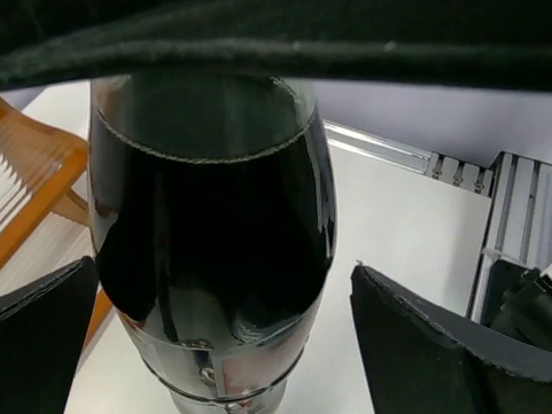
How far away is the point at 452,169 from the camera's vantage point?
677 millimetres

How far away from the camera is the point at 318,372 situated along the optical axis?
0.477m

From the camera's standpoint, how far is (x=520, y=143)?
656mm

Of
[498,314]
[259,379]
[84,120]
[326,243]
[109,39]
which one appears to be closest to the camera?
[109,39]

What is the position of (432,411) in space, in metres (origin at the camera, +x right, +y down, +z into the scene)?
(0.030, 0.039, 0.087)

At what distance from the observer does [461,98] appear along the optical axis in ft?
2.078

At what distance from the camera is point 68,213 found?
55.5cm

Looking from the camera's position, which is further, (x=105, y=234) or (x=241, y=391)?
(x=241, y=391)

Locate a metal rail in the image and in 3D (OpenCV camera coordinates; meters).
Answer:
[518,229], at (0.309, 0.030, 0.596)

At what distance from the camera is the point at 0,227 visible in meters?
0.532

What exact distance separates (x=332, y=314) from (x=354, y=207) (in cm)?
15.8

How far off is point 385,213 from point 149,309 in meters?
0.532

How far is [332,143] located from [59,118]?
42.3 centimetres

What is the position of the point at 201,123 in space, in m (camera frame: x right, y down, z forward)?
(-0.013, -0.014, 0.076)

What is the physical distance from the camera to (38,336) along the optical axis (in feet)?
0.341

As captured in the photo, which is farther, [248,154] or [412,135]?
[412,135]

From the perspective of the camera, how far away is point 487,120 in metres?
0.648
